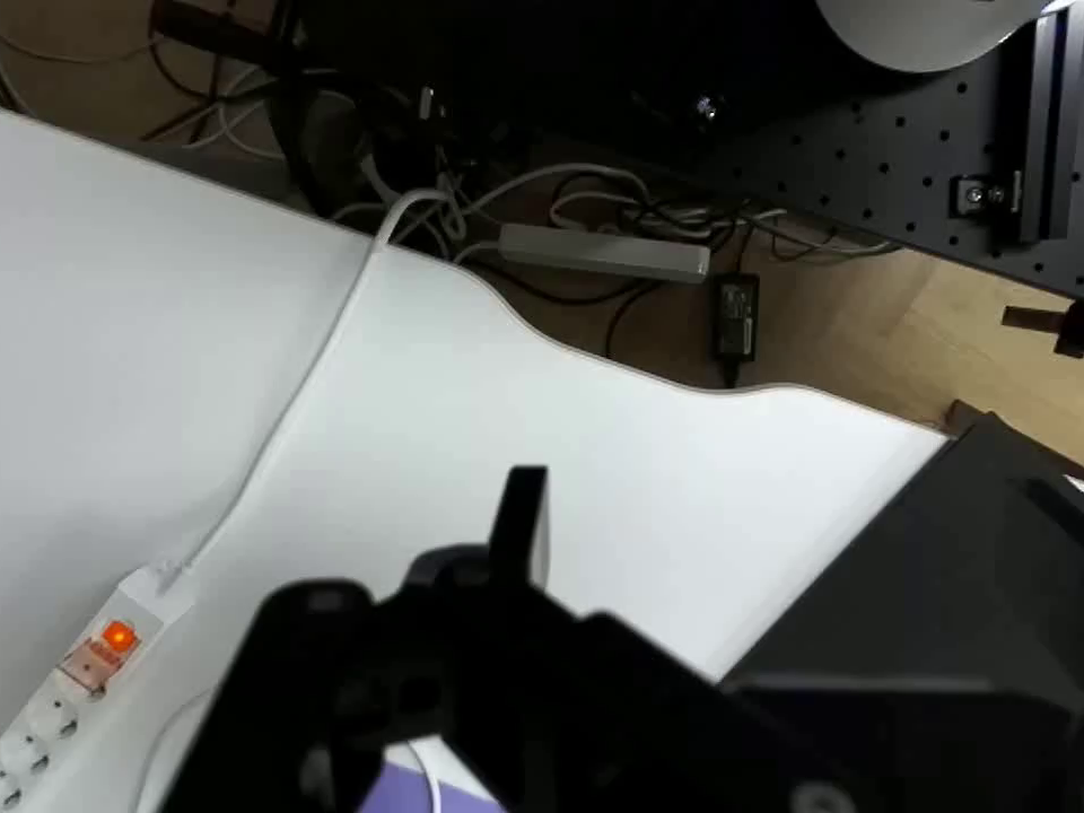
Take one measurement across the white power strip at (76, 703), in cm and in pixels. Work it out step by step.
Physical span ≈ 5.6 cm
Endpoints: (45, 679), (104, 725)
Span in the image = √((104 − 45)² + (725 − 679)²) = 75 px
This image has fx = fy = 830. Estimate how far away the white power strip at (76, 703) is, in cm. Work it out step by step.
Distance from the camera = focal length × physical span ÷ span in the image = 830 × 5.6 ÷ 75 = 62.0 cm
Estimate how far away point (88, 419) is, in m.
0.624
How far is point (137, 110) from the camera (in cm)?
138.2
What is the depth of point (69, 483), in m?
0.635
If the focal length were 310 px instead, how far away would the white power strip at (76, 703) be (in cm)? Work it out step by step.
Distance from the camera = focal length × physical span ÷ span in the image = 310 × 5.6 ÷ 75 = 23.1 cm
